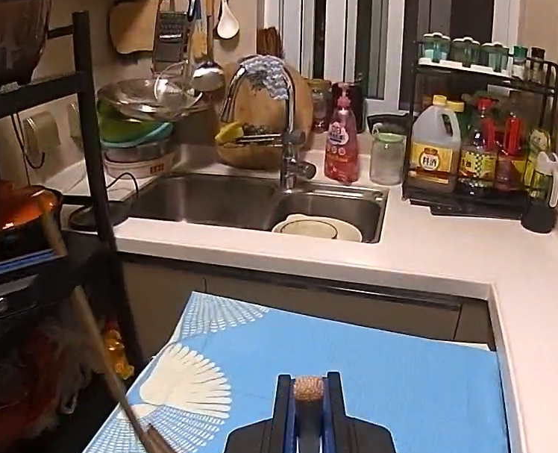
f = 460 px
point (218, 78) camera depth:
52 inches.
point (252, 199) depth (from camera):
53 inches.
depth offset point (236, 177) relative to point (333, 367):
29 inches.
point (509, 63) depth (from camera):
41 inches.
point (40, 127) distance to camera:
45 inches.
point (473, 361) observed depth:
26 inches.
